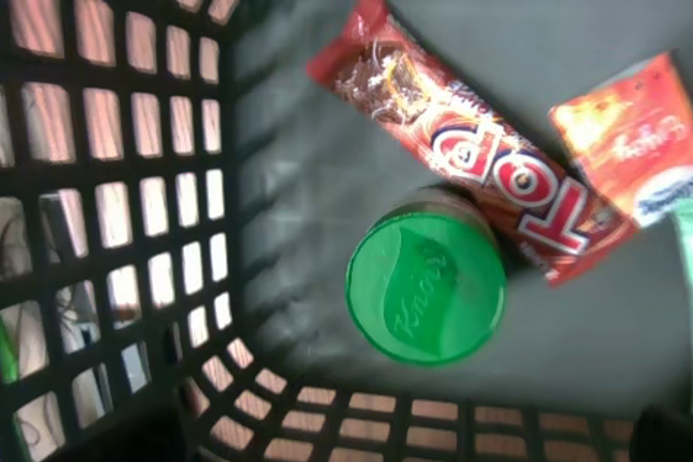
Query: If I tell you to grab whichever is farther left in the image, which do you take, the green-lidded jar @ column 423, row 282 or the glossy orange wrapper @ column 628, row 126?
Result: The green-lidded jar
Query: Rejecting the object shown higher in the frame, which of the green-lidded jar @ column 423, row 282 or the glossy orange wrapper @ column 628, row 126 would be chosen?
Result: The green-lidded jar
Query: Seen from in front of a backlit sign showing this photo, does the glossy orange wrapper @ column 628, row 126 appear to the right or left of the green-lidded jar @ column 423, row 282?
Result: Right
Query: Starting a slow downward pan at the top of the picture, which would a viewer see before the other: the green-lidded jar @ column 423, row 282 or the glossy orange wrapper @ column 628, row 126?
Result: The glossy orange wrapper
